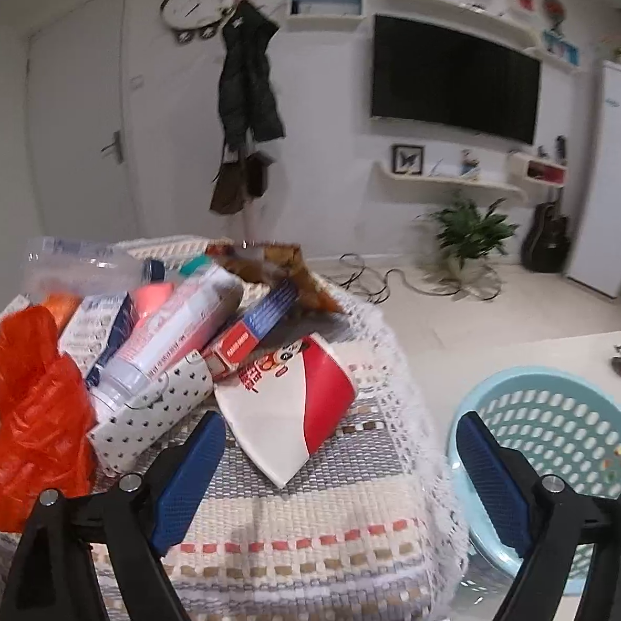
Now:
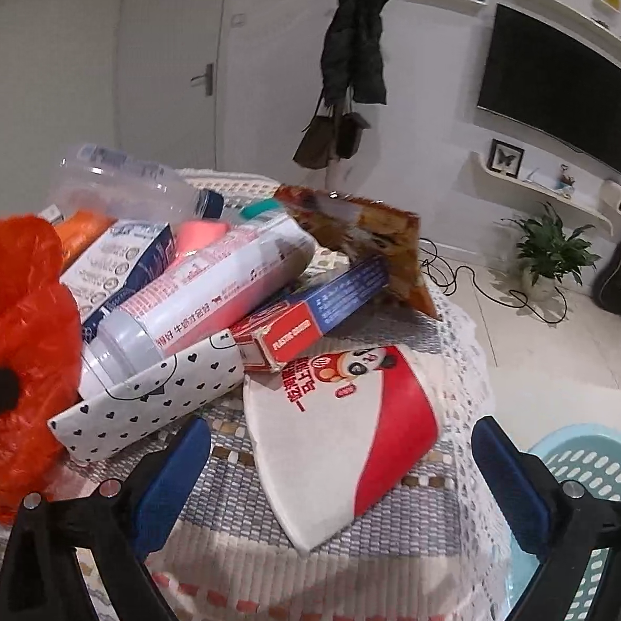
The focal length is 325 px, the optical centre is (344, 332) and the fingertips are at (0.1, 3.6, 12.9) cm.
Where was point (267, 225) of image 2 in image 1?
[204, 277]
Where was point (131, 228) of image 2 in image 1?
[98, 302]
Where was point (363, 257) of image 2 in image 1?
[277, 282]
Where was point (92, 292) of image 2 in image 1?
[83, 357]
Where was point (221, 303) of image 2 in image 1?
[186, 339]
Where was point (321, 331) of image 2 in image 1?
[257, 338]
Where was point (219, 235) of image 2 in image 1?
[168, 292]
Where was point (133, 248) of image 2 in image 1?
[105, 316]
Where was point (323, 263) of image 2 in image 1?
[253, 296]
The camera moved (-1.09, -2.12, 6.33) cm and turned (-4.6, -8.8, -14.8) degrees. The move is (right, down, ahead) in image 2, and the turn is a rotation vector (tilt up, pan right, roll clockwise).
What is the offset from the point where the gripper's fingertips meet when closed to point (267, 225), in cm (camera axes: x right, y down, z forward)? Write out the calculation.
Same point in image 1: (204, 277)
Lens distortion: too large to triangulate
Depth ≈ 18.4 cm
Right of the camera ≈ -4.6 cm
Down from the camera ≈ -6.5 cm
From the fingertips = (right, down, depth) - fingertips = (-4.6, -6.5, 18.4) - (0.1, 3.6, 12.9) = (-4.7, -10.1, 5.5) cm
Between the fingers? no
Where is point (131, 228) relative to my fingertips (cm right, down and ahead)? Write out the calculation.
Same point in image 1: (98, 302)
Lens distortion: too large to triangulate
Depth ≈ 19.1 cm
Right of the camera ≈ -15.6 cm
Down from the camera ≈ -7.6 cm
From the fingertips = (right, down, depth) - fingertips = (-15.6, -7.6, 19.1) - (0.1, 3.6, 12.9) = (-15.7, -11.2, 6.2) cm
Between the fingers? no
